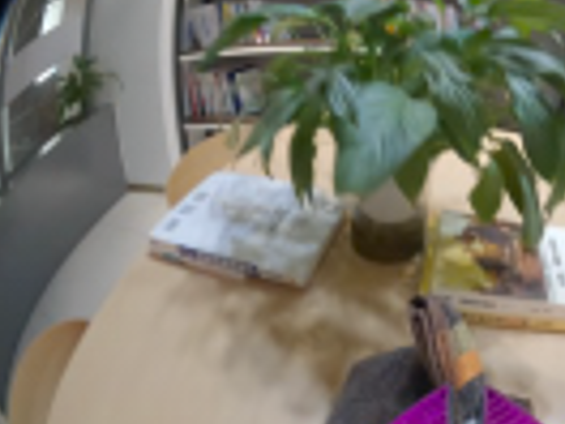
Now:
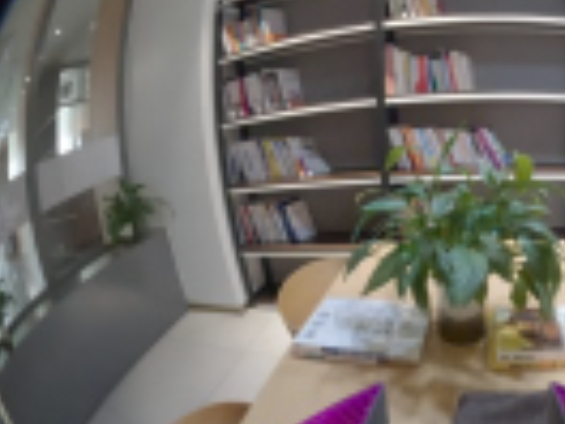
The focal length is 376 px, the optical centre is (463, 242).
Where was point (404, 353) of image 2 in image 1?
[284, 267]
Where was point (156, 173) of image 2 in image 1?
[112, 46]
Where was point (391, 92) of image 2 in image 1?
out of view
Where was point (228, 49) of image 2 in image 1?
out of view
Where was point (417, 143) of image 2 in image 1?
hidden
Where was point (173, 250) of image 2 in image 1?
[119, 125]
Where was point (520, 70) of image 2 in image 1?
out of view
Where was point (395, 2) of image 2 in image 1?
out of view
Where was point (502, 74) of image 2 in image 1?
out of view
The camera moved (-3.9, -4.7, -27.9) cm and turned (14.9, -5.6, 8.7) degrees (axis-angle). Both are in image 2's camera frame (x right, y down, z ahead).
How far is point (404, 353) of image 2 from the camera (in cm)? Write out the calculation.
Same point in image 1: (284, 267)
Lens distortion: too large to triangulate
Depth by eye ~ 64.5 cm
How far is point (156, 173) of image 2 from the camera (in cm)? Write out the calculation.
Same point in image 1: (112, 46)
Lens distortion: too large to triangulate
Depth by eye ~ 184.0 cm
